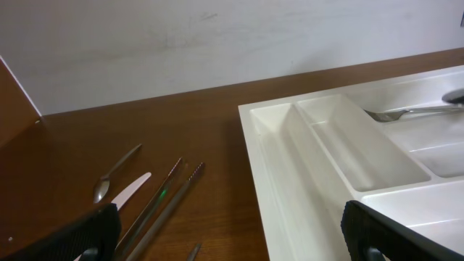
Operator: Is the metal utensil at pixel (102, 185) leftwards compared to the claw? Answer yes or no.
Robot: Yes
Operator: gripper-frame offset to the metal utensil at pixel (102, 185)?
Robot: 20.0 centimetres to the left / 16.1 centimetres down / 21.4 centimetres forward
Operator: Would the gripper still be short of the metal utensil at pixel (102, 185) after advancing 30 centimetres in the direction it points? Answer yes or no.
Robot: No
